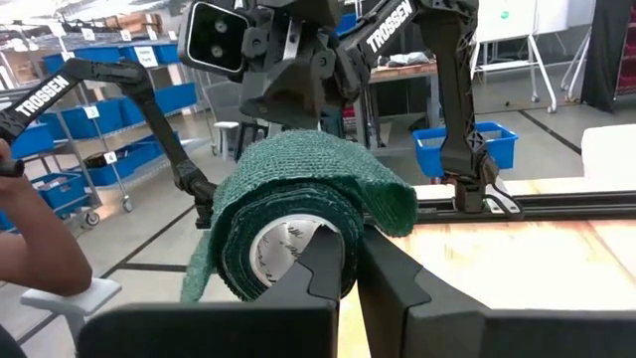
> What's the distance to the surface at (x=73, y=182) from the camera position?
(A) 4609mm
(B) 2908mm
B
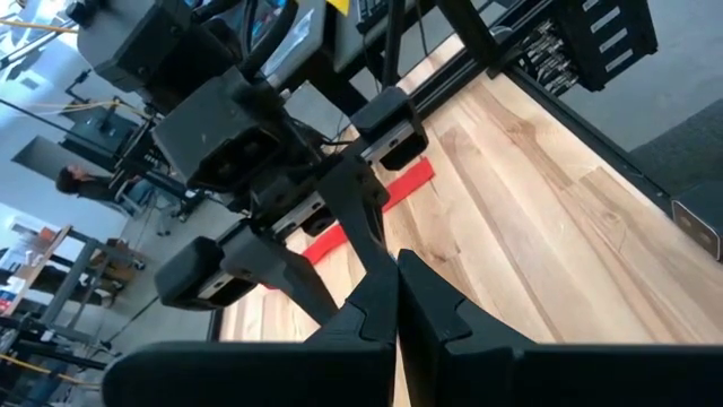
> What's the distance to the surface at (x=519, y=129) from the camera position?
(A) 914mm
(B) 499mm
B
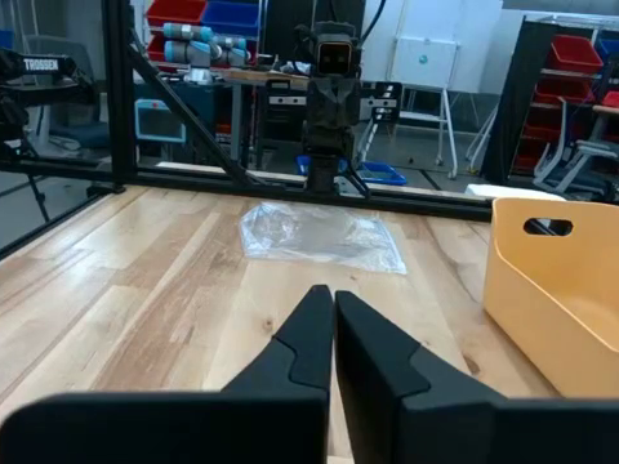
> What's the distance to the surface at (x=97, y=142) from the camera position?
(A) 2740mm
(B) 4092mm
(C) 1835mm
A
